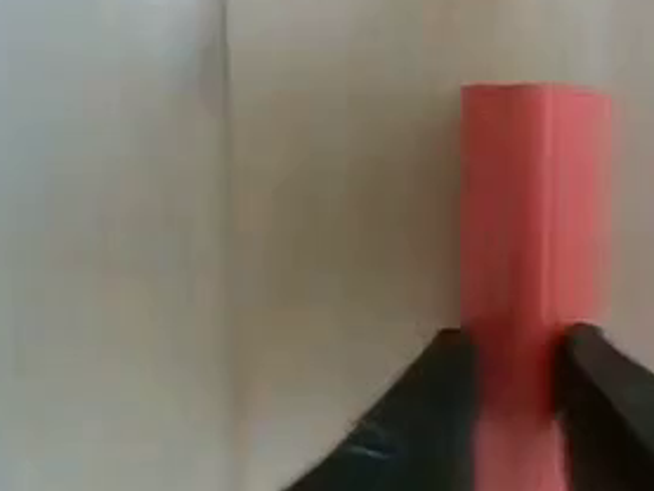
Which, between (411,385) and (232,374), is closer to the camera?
(411,385)

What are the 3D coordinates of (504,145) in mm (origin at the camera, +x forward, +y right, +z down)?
(104, 25, -14)

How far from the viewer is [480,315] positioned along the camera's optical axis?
0.106m

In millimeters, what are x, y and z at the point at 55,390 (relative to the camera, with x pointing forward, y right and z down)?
(122, -39, 22)

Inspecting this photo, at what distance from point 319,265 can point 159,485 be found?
0.042m

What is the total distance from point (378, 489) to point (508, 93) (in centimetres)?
6.1

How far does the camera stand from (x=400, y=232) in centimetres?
12.2

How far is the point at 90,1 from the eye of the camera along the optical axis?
114 mm

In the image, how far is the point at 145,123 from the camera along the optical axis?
0.117 meters

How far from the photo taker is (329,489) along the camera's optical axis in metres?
0.064

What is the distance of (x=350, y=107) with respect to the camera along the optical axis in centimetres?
11.8

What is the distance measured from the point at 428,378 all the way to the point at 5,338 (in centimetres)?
6.7

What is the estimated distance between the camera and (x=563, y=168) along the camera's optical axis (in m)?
0.104

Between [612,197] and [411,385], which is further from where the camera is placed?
[612,197]

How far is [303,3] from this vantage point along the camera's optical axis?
11.5 centimetres
